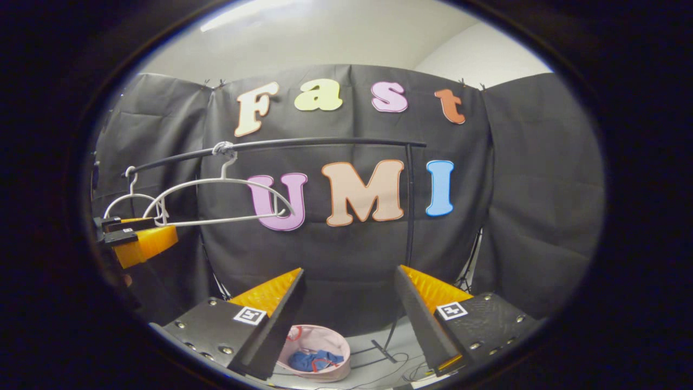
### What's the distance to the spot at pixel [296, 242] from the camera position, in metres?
Close to 0.769 metres.

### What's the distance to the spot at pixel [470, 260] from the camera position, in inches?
The camera is 33.4 inches from the spot at pixel [470, 260].

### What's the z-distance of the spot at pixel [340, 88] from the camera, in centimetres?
The camera is 72.2 centimetres from the spot at pixel [340, 88].

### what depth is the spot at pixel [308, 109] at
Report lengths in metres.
It's roughly 0.724 metres from the lens.

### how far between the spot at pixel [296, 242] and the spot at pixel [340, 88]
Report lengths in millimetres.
Straight line: 906 millimetres.

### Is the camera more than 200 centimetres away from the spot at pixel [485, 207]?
No.

